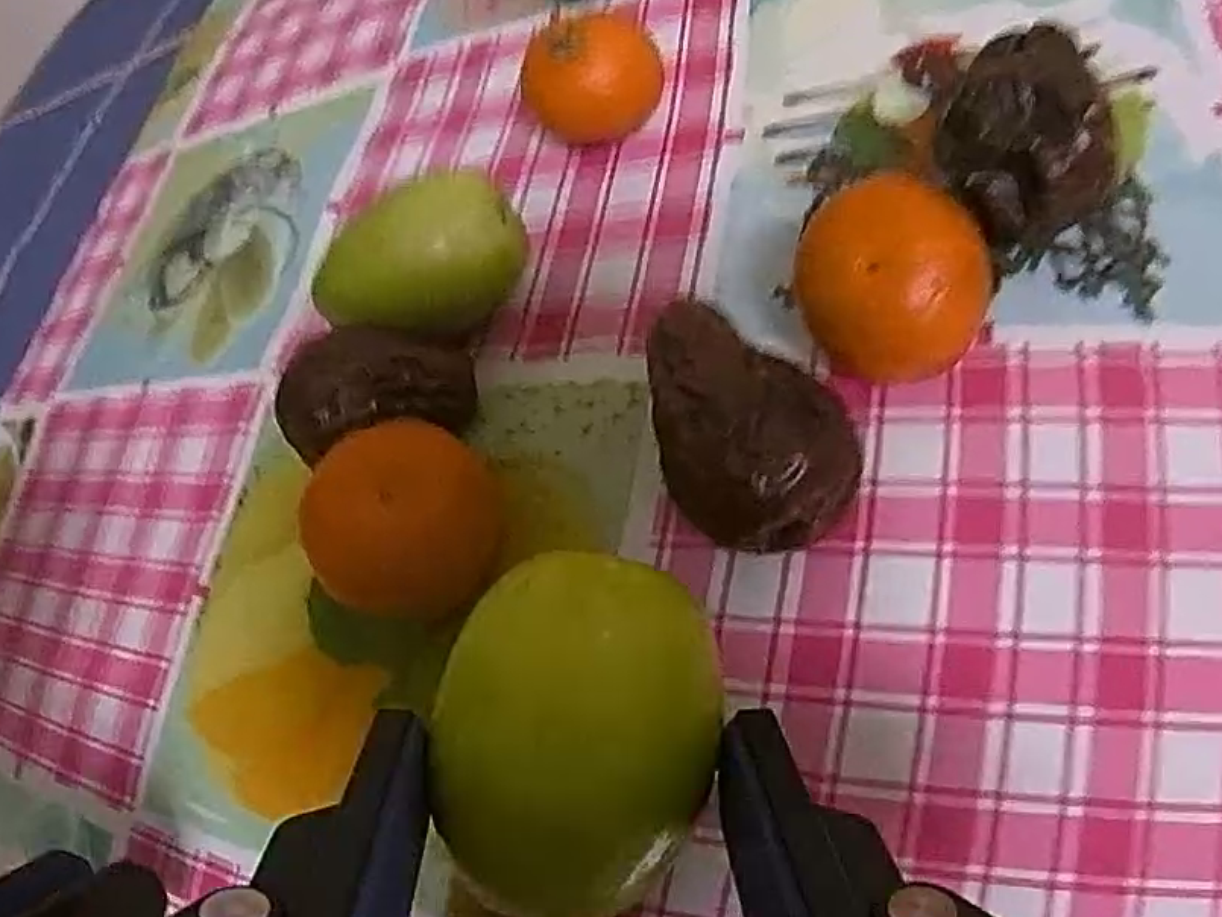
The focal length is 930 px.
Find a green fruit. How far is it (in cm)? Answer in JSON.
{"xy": [582, 683], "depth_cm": 10.6}
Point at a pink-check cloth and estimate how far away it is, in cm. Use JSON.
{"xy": [1054, 656], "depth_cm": 13.1}
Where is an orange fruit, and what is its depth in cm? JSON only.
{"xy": [893, 264], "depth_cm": 14.2}
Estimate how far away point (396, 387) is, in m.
0.19
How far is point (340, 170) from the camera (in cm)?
27.7
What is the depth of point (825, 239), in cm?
15.1
